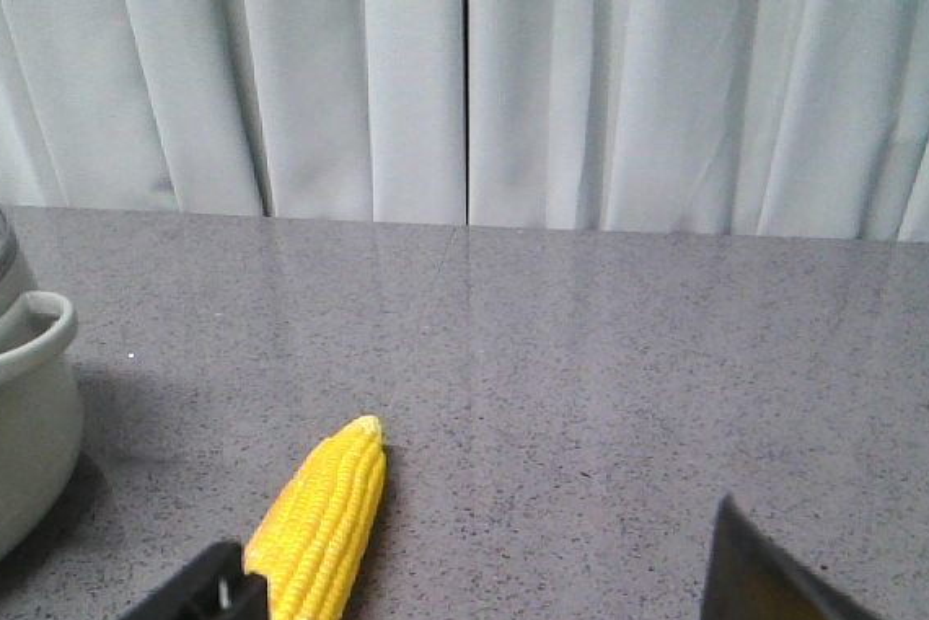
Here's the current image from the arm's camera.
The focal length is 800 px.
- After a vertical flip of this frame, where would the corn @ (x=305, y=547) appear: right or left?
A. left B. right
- A
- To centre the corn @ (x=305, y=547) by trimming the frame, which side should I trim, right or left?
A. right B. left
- A
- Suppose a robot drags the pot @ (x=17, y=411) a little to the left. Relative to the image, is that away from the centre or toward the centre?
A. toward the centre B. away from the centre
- B
